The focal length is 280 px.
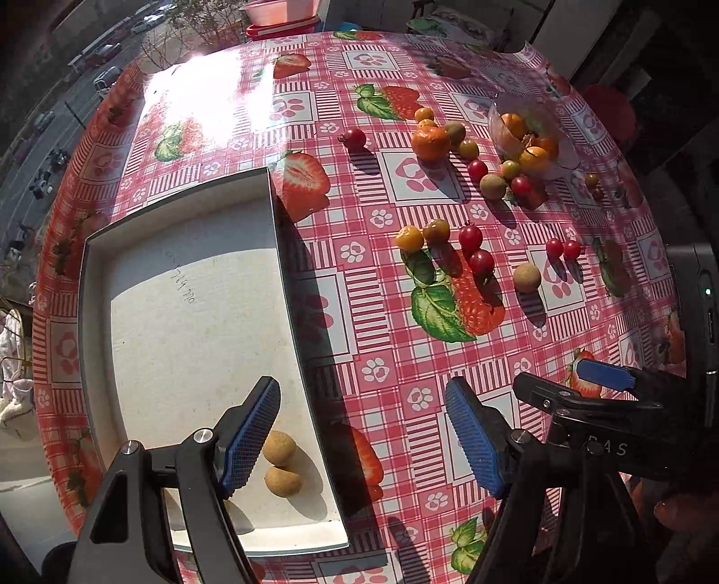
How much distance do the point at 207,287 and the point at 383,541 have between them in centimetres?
26.0

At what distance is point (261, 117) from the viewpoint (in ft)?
0.817

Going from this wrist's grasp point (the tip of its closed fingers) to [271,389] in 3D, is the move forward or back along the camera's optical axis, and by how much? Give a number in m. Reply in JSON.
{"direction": "back", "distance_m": 0.025}

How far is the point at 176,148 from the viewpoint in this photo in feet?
0.770

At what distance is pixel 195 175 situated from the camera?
8.97 inches

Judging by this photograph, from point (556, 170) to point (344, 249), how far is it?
0.248 metres

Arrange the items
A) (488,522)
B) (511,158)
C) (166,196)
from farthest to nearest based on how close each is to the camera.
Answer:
(511,158) > (166,196) > (488,522)

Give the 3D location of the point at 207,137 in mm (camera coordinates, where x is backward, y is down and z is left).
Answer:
(-240, -196, 179)

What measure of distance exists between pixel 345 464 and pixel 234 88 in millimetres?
456

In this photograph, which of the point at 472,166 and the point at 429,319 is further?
the point at 472,166

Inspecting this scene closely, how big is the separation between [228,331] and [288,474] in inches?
4.50

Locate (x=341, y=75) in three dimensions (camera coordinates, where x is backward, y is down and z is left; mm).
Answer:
(-277, -311, 28)

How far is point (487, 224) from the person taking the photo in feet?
0.788

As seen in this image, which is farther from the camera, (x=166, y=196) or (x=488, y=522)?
(x=166, y=196)

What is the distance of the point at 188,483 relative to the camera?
0.051 metres

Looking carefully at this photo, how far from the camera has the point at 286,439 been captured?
168 millimetres

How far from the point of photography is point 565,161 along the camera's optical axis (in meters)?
0.242

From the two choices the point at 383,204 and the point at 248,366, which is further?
the point at 383,204

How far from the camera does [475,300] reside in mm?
223

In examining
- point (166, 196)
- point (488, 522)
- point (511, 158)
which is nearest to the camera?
point (488, 522)

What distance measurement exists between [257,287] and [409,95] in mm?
299

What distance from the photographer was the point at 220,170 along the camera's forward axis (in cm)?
23.1

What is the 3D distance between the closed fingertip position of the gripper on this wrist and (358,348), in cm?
7.6

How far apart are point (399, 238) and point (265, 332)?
0.127 meters

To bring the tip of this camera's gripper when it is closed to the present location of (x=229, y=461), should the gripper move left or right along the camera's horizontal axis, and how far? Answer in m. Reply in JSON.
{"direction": "left", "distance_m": 0.038}

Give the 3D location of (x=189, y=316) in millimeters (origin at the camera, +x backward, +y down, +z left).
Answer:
(-194, 8, 140)

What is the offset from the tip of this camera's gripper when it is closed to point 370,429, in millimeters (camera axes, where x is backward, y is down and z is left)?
(-63, 57, -6)
